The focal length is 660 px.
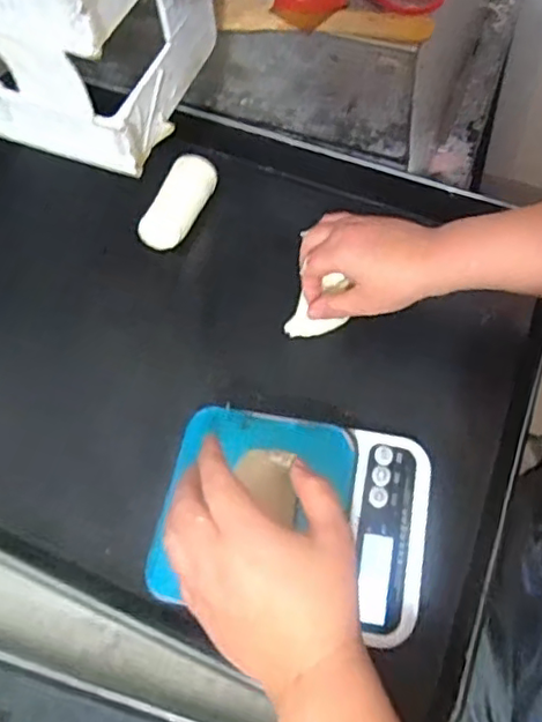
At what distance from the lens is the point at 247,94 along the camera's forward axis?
23.31 inches

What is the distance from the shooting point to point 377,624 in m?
0.491

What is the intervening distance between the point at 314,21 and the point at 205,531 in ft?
1.200

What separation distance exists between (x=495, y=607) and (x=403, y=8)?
434 mm

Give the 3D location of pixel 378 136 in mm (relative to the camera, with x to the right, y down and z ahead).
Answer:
(98, -206, 571)

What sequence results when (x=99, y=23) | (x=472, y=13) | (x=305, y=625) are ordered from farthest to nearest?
(x=472, y=13), (x=305, y=625), (x=99, y=23)

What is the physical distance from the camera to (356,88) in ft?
1.713

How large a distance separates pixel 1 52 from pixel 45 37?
0.039 meters

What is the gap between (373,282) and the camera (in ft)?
1.675

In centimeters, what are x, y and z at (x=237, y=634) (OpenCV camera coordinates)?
(-1.3, 13.4, 39.6)

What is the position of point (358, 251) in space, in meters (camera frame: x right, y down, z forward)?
(0.068, -0.087, 0.502)

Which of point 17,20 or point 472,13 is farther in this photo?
point 472,13

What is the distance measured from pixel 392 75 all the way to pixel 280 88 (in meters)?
0.117

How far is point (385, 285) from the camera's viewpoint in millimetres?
507

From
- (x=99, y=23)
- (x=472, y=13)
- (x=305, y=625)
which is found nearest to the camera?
(x=99, y=23)

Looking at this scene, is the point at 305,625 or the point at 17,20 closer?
the point at 17,20

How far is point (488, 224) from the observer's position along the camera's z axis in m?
0.462

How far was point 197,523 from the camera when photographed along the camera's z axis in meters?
0.413

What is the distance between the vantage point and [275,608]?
1.269 feet

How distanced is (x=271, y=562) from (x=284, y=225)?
0.364m

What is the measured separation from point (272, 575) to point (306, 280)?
238 mm

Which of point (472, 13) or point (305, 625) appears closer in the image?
point (305, 625)

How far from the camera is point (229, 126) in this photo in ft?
2.076
